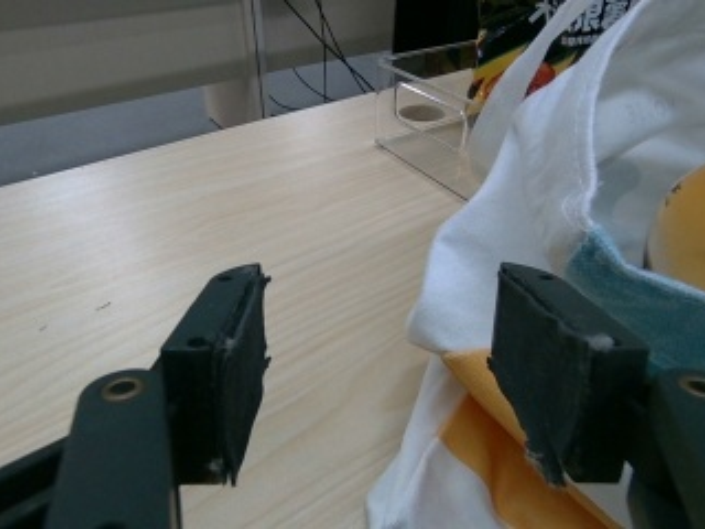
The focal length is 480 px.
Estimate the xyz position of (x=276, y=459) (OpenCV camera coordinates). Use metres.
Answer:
(-0.033, 0.085, 0.207)

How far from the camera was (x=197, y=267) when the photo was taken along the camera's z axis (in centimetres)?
30.8

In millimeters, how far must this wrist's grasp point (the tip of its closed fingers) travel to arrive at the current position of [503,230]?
79

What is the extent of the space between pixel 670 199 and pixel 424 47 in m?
1.457

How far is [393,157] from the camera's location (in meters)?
0.433

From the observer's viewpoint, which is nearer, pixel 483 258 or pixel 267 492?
pixel 483 258

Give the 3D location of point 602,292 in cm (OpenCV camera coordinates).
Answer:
(5.2, 0.6, 10.0)

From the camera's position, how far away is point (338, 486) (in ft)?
0.652

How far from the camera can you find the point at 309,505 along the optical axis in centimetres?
19.2

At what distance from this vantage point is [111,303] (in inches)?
11.06

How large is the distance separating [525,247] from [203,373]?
0.131 meters

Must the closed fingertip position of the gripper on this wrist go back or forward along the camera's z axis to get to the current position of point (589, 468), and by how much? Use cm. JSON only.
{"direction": "back", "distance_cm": 3.9}

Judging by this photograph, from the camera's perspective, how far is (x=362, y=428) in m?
0.220

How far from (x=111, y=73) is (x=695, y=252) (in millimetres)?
1522

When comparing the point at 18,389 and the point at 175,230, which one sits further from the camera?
the point at 175,230

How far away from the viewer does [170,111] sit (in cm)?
213.6

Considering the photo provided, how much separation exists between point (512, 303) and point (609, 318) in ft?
0.064

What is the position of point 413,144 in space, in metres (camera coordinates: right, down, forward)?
(0.057, -0.113, 0.453)

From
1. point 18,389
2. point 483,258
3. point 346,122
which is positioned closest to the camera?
point 483,258

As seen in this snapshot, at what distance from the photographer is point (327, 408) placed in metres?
0.227

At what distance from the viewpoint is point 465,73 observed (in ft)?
1.527

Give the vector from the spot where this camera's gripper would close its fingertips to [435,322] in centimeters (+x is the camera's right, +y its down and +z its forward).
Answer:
(2.1, 1.2, 5.2)

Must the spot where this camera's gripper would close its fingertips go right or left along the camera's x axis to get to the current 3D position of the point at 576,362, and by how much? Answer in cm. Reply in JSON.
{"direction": "right", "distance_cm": 2.6}

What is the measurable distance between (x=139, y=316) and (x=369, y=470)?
0.517ft

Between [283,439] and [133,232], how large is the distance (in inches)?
7.97

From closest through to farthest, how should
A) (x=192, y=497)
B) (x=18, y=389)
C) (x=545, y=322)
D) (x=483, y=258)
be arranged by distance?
(x=545, y=322) → (x=483, y=258) → (x=192, y=497) → (x=18, y=389)
